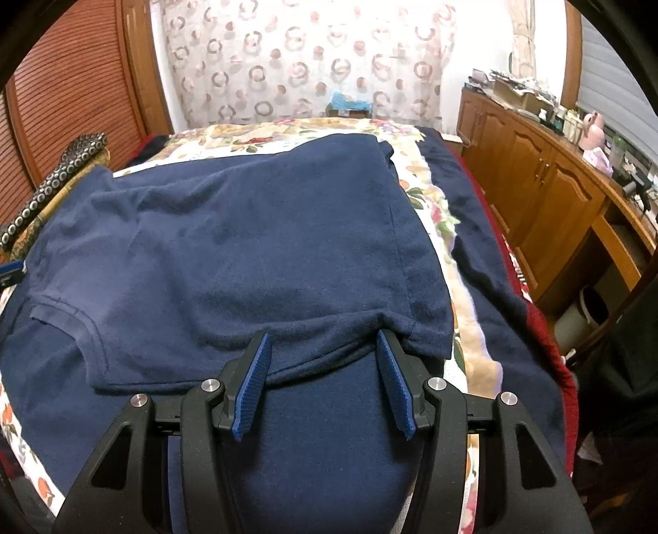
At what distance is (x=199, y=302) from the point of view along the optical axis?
5.36 inches

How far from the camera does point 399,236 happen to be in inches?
5.81

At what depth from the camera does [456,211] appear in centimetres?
63.6

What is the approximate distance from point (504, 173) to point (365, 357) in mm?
1582

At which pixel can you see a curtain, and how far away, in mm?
[309,62], 1417 mm

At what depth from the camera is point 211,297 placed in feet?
0.447

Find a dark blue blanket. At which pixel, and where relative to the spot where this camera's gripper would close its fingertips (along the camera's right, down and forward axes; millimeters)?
[485,246], offset (412, -103, 411)

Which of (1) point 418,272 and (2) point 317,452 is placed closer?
(2) point 317,452

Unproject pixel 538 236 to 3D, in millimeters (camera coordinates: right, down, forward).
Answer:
(1041, -173, 879)

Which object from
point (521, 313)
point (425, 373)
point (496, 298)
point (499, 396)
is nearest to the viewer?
point (499, 396)

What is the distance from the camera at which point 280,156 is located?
195mm

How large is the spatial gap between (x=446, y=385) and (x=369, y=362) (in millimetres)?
47

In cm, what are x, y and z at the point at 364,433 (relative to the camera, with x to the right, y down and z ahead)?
(1.9, 7.1, 9.5)

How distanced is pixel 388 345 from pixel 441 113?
219.1 cm

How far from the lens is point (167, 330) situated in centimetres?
13.0

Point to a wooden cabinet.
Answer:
(534, 185)

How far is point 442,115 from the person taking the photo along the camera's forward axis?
1594mm

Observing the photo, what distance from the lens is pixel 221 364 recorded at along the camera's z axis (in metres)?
0.118

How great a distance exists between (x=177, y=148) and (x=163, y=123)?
1.158m

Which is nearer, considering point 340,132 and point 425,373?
point 425,373
